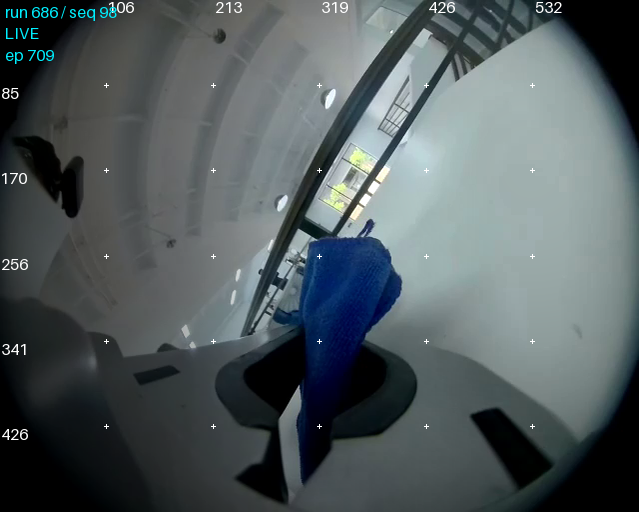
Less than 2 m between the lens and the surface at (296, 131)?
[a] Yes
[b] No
[b] No
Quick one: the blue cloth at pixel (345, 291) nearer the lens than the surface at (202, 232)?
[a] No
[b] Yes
[b] Yes
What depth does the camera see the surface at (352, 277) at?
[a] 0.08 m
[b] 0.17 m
[a] 0.08 m
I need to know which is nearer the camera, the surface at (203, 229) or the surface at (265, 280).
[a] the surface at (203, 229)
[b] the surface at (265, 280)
[b] the surface at (265, 280)
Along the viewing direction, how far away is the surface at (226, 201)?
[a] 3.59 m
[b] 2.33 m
[a] 3.59 m
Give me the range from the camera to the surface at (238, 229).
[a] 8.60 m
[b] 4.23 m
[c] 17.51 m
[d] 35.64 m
[b] 4.23 m
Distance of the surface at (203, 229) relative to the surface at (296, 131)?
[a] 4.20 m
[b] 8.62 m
[a] 4.20 m
